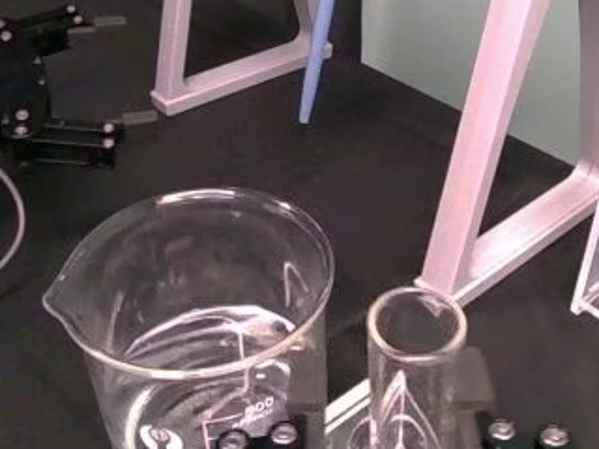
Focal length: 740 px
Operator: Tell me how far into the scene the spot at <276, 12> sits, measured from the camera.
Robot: 95.8 cm
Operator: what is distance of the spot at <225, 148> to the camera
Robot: 53.2 cm
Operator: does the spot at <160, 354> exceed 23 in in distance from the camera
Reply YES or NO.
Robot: NO
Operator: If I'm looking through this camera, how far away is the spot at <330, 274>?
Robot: 25.9 cm
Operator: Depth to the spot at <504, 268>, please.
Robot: 41.5 cm
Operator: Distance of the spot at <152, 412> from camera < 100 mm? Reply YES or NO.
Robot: NO
